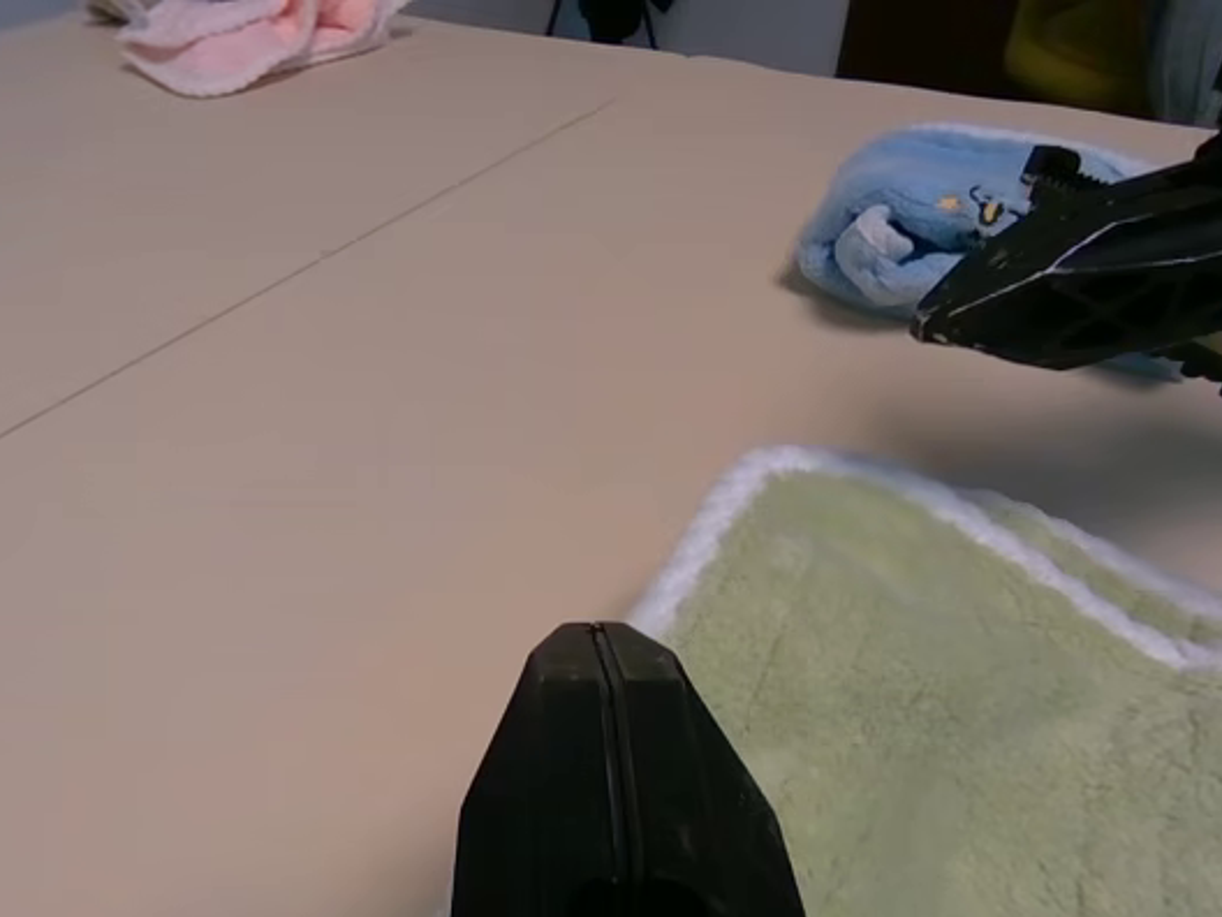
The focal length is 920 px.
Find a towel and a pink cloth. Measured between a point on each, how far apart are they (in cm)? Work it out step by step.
Towel: at (982, 712), depth ≈ 20.0 cm
Pink cloth: at (200, 47), depth ≈ 62.3 cm
Offset across the image ≈ 49.8 cm
Depth offset = 62.3 − 20.0 = 42.3 cm
Straight-line distance = √(offset across the image² + depth offset²) = √(49.8² + 42.3²) = 65.3 cm
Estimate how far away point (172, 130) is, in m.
0.527
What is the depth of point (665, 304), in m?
0.365
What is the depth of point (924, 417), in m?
0.306
